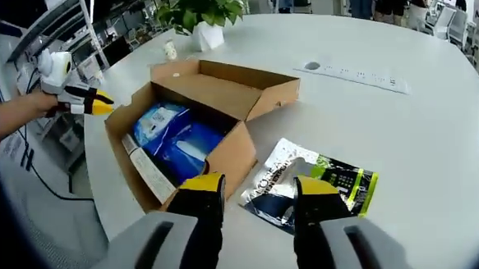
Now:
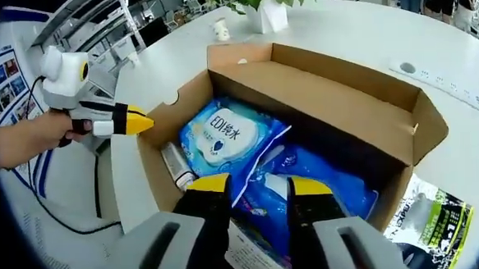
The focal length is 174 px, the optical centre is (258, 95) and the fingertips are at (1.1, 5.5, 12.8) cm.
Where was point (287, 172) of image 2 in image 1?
[188, 138]
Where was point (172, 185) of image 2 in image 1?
[127, 158]
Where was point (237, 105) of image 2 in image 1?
[169, 104]
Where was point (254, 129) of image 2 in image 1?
[172, 115]
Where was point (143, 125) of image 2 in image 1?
[105, 110]
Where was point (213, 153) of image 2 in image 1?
[150, 132]
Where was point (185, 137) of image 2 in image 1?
[136, 128]
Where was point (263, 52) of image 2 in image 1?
[192, 68]
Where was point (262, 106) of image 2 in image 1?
[182, 102]
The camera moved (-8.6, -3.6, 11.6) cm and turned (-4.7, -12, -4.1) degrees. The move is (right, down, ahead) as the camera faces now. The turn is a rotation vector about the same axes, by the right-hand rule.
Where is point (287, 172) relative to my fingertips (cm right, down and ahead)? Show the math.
Same point in image 1: (188, 138)
Lens distortion: too large to triangulate
Estimated depth ≈ 14.9 cm
Right of the camera ≈ 2.7 cm
Down from the camera ≈ 7.2 cm
From the fingertips = (right, down, depth) − fingertips = (2.7, 7.2, 14.9) − (1.1, 5.5, 12.8) = (1.6, 1.7, 2.1) cm
Would the fingertips close on that exact spot? no
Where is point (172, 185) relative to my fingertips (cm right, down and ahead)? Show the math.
Same point in image 1: (127, 158)
Lens distortion: noticeable, but triangulation still works here
Corrected for the turn = (127, 158) rotated by (4.7, 12, 4.1) degrees = (176, 129)
Shift in y = 129 − 185 = -56 px
Pixels from centre = 129 − 95 = 34 px
Depth = (focal length × move down − pixels from centre × move ahead) / shift = (174 × (-3.6) − 34 × 11.6) / (-56) = (-626.4 − 394.4) / (-56) = -1020.8 / (-56) = 18.2 cm
Right of the camera ≈ -10.9 cm
Down from the camera ≈ 11.7 cm
From the fingertips = (right, down, depth) − fingertips = (-10.9, 11.7, 18.2) − (1.1, 5.5, 12.8) = (-12.0, 6.2, 5.4) cm
Would the fingertips close on that exact spot? no
